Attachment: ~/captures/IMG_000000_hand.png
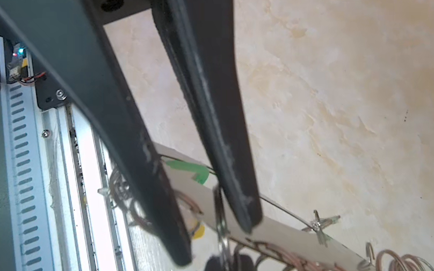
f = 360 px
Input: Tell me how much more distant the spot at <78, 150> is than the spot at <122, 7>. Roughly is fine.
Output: Taking the spot at <122, 7> as the reference, the spot at <78, 150> is farther away by 36 cm.
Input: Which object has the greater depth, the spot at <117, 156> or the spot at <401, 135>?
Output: Seen from the camera, of the spot at <117, 156> and the spot at <401, 135> the further one is the spot at <401, 135>.
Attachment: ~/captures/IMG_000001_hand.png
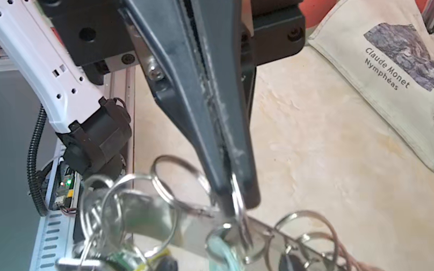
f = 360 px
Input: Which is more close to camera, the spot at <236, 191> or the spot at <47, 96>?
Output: From the camera's viewpoint, the closer of the spot at <236, 191> and the spot at <47, 96> is the spot at <236, 191>.
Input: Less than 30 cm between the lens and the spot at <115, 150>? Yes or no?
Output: no
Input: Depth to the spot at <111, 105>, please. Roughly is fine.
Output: Looking through the camera, the spot at <111, 105> is about 51 cm away.
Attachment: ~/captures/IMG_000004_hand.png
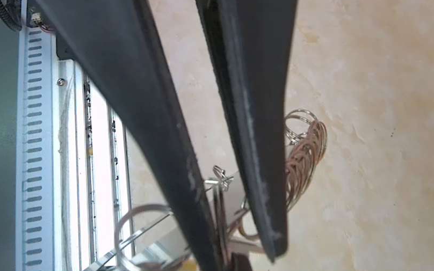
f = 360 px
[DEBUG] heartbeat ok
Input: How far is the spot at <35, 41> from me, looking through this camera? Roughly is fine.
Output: From where the picture was taken, the spot at <35, 41> is about 49 cm away.
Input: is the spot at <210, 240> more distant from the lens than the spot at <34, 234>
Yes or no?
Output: no
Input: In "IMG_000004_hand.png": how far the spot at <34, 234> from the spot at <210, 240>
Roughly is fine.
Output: As the crow flies, the spot at <34, 234> to the spot at <210, 240> is 43 cm.
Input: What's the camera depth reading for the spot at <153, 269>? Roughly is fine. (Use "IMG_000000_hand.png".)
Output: Measured from the camera, the spot at <153, 269> is 43 cm away.
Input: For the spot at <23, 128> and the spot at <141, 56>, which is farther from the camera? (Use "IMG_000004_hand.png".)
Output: Ranking the spot at <23, 128> and the spot at <141, 56> by depth, the farther comes out as the spot at <23, 128>.
